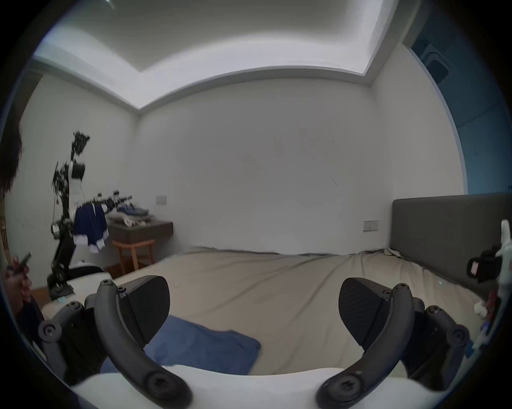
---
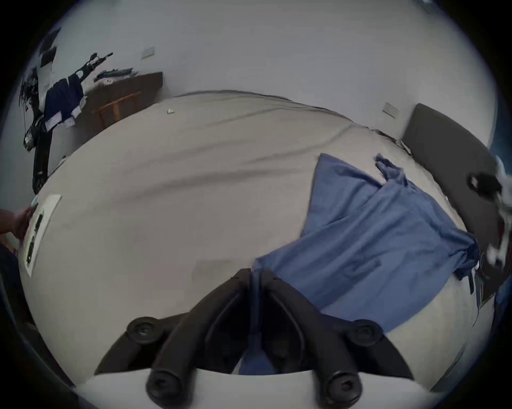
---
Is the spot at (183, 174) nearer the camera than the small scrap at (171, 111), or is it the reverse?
the spot at (183, 174)
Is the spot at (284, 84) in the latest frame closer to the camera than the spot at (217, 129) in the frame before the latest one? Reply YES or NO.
YES
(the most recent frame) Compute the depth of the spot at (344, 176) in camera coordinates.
around 0.26 meters
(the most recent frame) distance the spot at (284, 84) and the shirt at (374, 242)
around 1.21 meters
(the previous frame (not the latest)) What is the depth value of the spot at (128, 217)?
around 1.10 meters
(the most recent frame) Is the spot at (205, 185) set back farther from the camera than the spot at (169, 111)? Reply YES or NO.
NO
